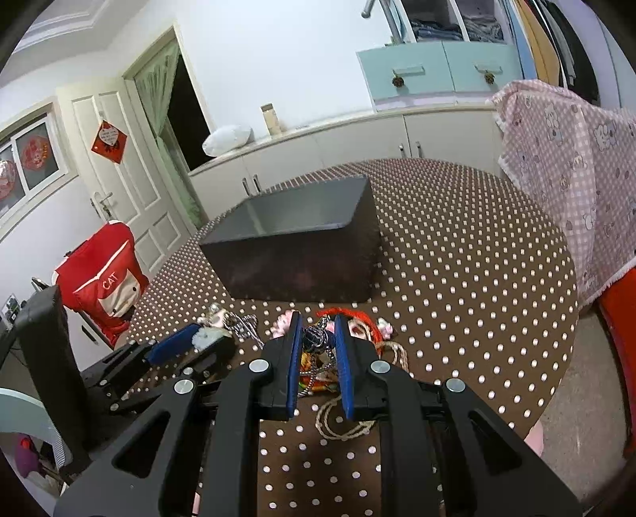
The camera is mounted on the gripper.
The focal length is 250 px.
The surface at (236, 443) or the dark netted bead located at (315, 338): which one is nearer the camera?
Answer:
The surface at (236, 443)
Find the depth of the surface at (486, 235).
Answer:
194 mm
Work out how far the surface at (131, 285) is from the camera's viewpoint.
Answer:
788 mm
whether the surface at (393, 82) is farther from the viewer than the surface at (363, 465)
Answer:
Yes
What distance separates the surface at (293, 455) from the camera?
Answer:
103 mm
